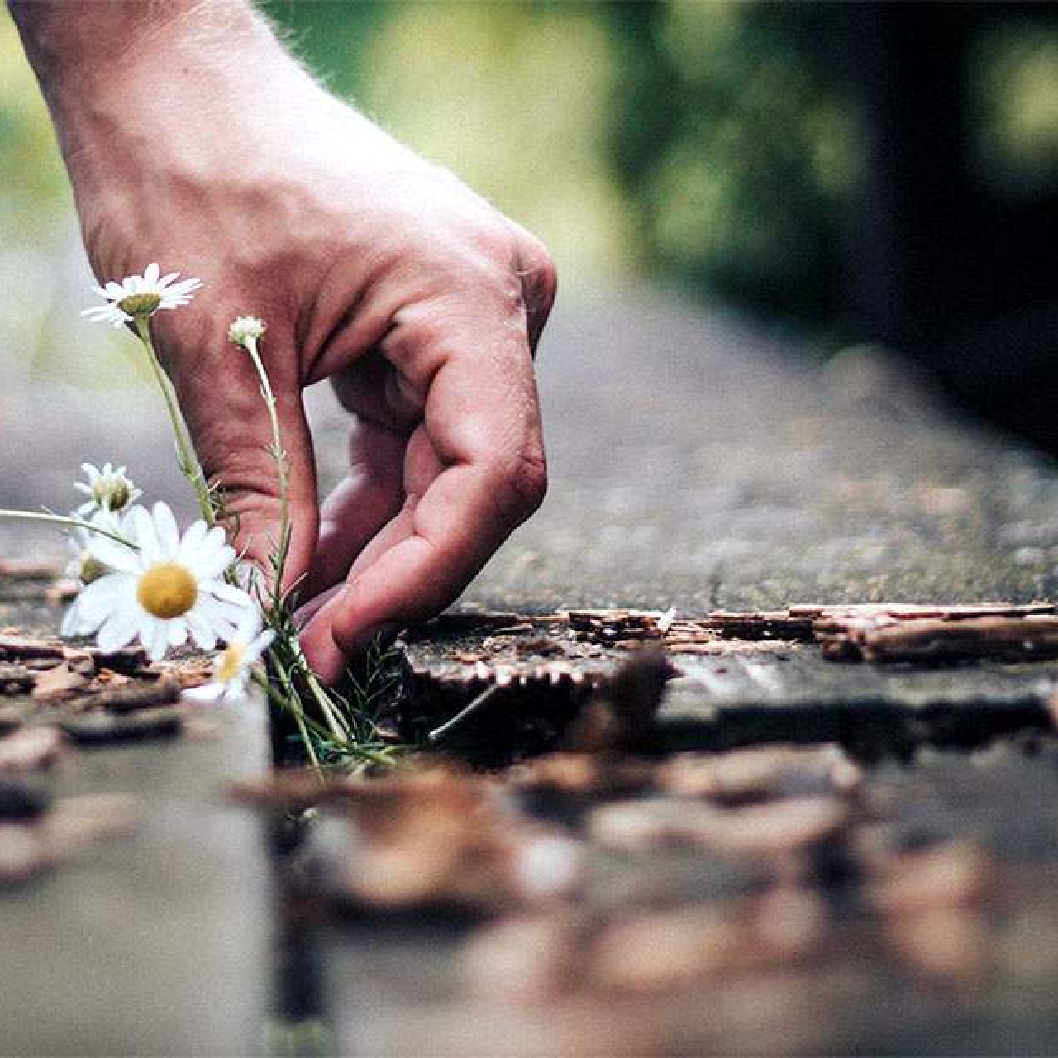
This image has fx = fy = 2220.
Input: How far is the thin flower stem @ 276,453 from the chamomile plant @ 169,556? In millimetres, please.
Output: Roughly 45 mm.
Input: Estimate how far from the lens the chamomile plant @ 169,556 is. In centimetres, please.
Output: The camera is 42.3 cm from the chamomile plant @ 169,556.
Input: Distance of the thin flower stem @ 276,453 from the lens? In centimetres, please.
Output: Around 45.7 cm.
